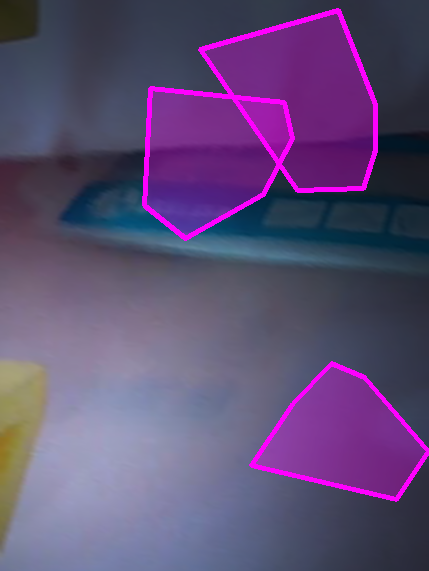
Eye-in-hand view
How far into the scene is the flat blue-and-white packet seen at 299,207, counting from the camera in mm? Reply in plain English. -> I'd estimate 251mm.
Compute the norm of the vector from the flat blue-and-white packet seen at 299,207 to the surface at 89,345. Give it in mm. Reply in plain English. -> The distance is about 78mm.
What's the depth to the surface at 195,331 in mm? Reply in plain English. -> Around 223mm.
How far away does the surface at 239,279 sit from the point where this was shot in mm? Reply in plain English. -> That's 235mm.
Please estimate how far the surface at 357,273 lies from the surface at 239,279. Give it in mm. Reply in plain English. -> Around 35mm.
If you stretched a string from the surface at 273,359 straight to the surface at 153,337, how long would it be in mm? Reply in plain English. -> I get 35mm.
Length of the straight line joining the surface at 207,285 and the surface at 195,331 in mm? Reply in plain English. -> roughly 18mm
